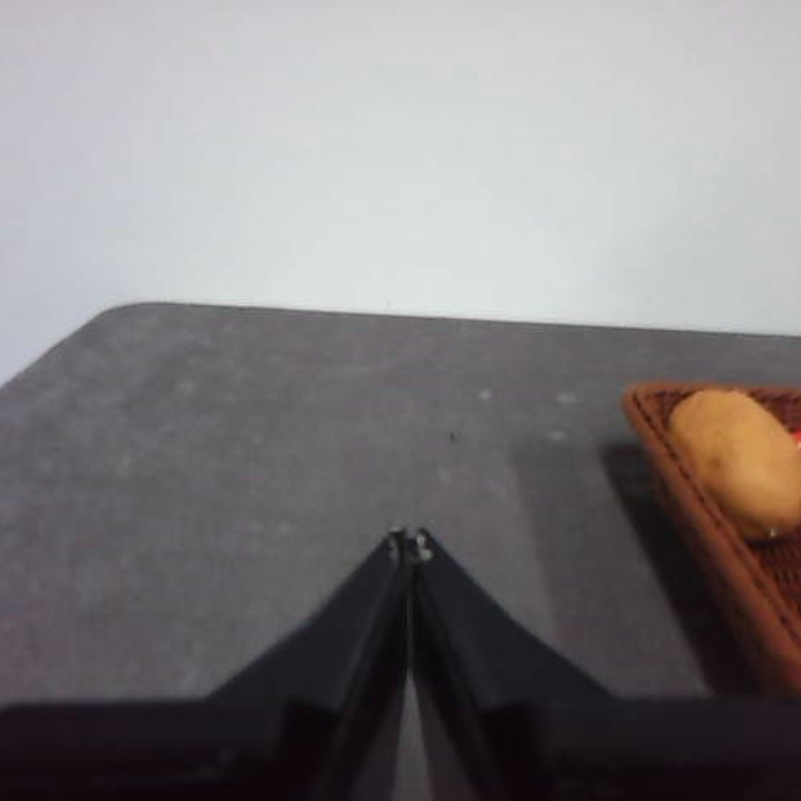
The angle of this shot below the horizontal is 24°.
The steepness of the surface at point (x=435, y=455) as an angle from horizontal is 0°.
